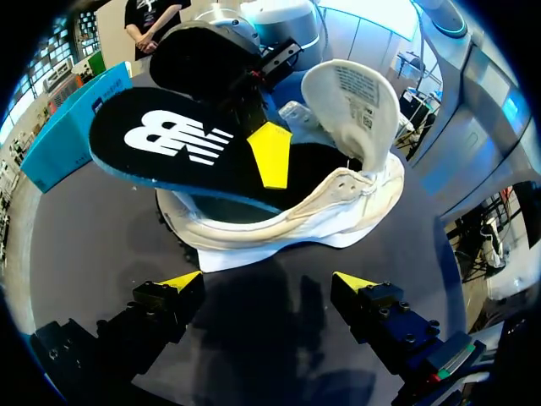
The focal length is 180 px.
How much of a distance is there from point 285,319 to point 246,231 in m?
0.111

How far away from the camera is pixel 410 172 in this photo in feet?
0.893

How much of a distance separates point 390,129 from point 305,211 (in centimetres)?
7.4

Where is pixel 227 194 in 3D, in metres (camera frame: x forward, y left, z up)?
(0.085, 0.020, 0.006)

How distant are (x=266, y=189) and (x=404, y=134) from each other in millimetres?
2425

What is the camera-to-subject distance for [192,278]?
93 millimetres

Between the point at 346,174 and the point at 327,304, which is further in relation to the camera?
the point at 327,304

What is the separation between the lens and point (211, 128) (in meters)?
0.090

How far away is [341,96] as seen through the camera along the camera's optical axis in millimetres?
95

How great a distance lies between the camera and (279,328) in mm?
148

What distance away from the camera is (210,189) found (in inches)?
3.04

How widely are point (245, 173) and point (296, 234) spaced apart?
5.7cm

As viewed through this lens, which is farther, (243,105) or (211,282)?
(211,282)

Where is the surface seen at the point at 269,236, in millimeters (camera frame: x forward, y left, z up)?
(113, 0, -19)

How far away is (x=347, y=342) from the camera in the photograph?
0.459ft

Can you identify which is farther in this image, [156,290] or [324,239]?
[324,239]

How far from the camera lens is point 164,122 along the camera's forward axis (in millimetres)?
67

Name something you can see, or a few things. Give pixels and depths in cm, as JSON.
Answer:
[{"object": "raised tongue", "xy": [354, 101], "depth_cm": 9.2}, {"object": "shoe", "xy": [321, 216], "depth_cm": 11.9}, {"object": "insole", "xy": [169, 145], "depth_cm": 6.6}]
